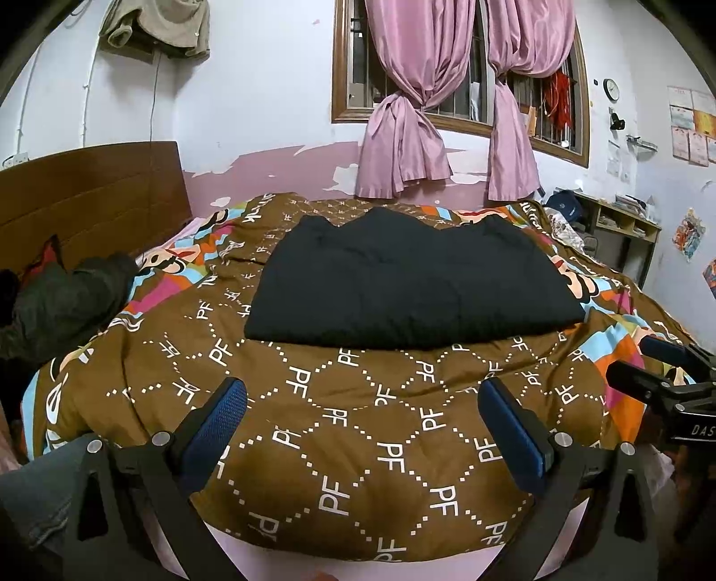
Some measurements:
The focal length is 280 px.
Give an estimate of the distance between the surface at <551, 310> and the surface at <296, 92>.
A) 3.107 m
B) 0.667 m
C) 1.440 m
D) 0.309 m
C
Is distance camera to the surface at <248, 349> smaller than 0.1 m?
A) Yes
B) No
B
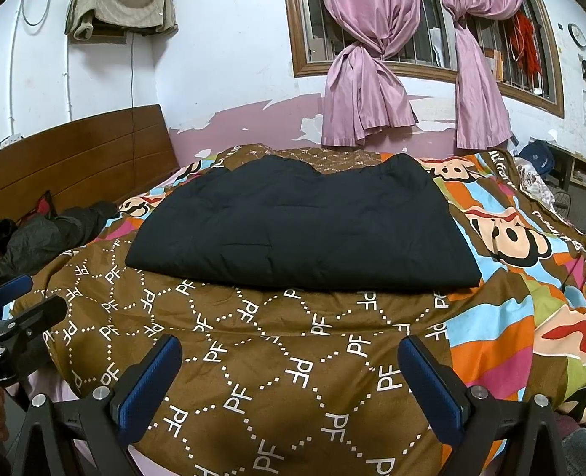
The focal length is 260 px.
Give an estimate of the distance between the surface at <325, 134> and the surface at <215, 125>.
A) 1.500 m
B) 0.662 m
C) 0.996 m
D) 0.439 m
B
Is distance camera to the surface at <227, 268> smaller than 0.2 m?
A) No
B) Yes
A
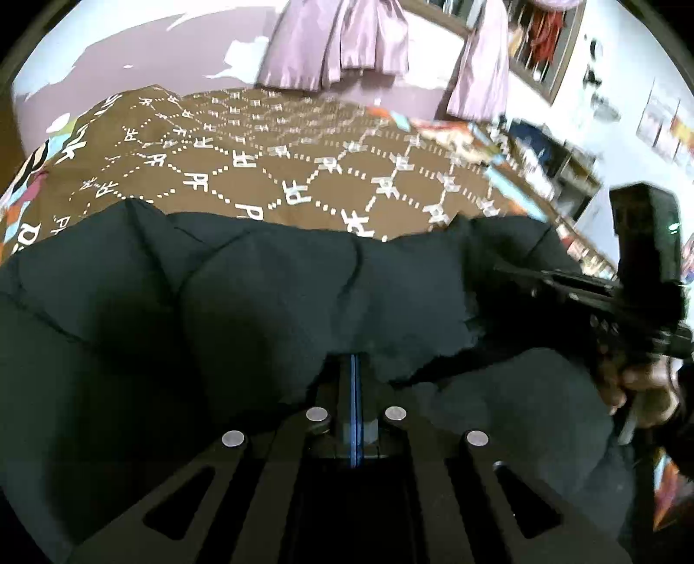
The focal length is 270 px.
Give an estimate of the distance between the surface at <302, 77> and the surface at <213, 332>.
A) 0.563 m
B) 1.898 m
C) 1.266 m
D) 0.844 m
D
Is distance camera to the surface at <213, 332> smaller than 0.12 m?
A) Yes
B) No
A
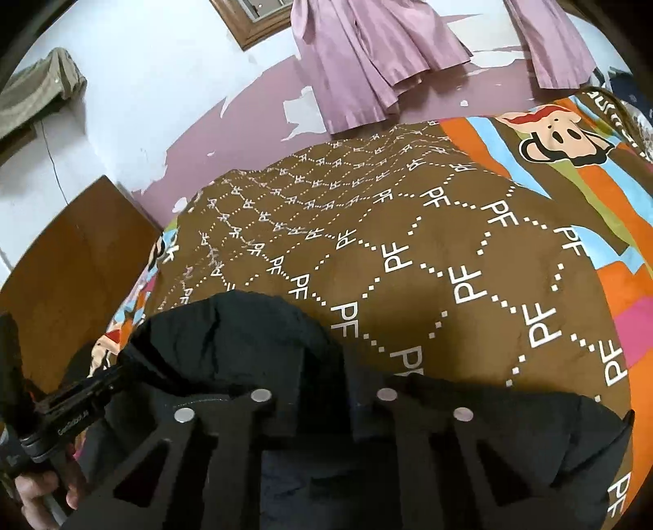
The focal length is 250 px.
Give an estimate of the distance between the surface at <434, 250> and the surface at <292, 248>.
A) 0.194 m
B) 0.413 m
A
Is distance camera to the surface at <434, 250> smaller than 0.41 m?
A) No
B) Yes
B
